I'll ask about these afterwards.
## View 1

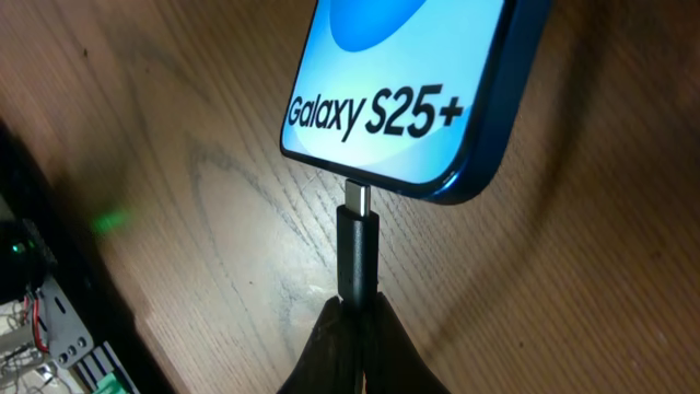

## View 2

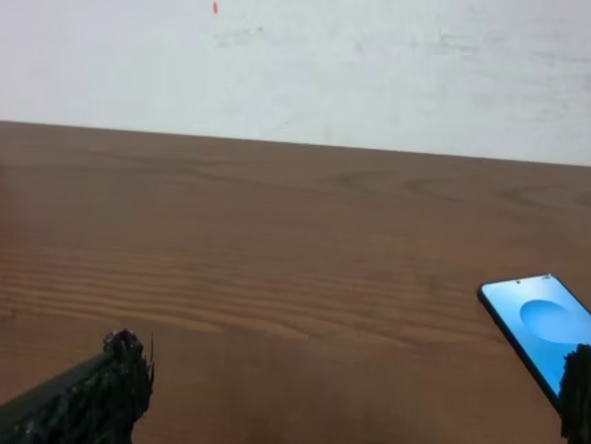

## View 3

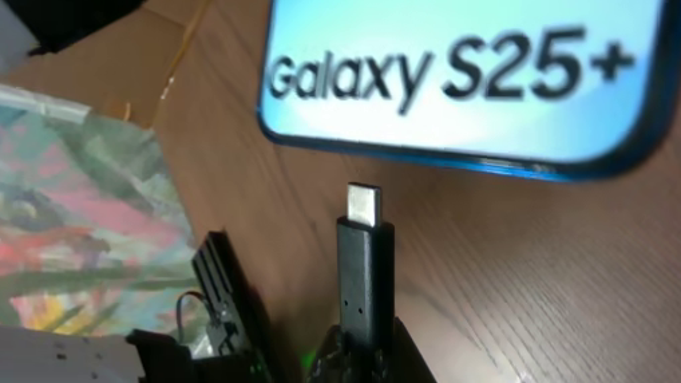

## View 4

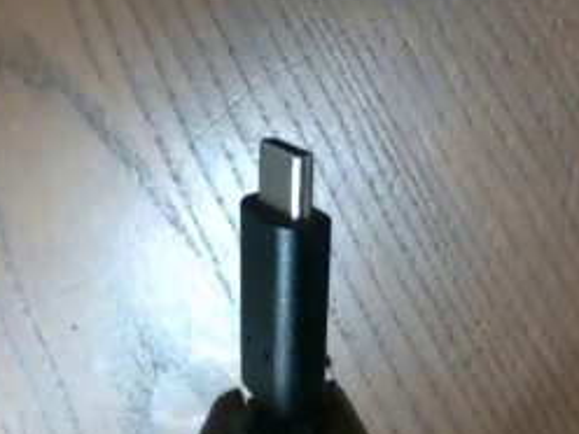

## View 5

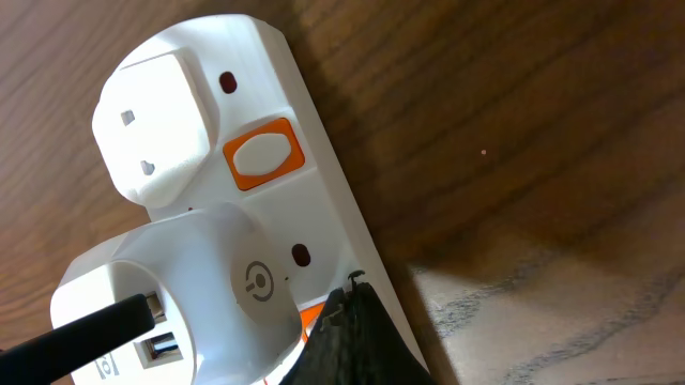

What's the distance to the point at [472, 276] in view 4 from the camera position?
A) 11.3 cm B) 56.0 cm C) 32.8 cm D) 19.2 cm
D
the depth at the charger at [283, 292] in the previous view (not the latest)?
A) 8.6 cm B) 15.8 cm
A
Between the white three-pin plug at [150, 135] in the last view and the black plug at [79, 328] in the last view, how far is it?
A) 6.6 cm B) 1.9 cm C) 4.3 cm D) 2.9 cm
A
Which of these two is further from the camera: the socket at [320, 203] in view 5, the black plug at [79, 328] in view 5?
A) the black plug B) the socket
B
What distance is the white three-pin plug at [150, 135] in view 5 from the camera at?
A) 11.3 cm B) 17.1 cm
A
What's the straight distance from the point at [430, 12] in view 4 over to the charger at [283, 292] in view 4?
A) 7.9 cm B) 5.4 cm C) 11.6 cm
C
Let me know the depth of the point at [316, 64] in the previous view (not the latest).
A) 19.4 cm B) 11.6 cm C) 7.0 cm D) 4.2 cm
A
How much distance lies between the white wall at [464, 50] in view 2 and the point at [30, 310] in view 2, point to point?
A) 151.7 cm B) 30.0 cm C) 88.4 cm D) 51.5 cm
D
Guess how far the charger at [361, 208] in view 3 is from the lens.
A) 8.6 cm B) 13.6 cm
A
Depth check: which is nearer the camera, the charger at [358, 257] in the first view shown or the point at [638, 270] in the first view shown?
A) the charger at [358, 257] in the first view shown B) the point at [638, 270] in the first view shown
A
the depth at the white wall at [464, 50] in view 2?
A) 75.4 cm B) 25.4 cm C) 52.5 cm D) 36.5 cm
C
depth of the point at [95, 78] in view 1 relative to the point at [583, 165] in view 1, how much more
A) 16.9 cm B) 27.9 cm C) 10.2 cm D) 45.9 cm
C
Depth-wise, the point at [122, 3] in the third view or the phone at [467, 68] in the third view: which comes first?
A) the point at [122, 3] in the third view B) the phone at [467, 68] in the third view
B
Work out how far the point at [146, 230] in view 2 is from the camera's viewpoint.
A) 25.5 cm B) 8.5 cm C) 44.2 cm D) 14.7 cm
C
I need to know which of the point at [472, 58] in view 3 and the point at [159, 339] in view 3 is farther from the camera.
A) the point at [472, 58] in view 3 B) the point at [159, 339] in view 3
B
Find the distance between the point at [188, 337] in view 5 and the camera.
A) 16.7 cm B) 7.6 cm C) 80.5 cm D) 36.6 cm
B
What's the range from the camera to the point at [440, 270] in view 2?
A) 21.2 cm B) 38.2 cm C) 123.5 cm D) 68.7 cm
B
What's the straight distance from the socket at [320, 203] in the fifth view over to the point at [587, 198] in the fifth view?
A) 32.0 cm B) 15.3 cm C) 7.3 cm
C
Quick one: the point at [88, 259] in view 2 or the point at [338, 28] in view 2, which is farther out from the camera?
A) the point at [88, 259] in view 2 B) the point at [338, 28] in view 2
B
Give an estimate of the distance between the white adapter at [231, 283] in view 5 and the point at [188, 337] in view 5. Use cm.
1.5 cm.
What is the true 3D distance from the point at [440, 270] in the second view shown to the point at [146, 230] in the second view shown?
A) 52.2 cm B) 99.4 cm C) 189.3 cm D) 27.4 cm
D
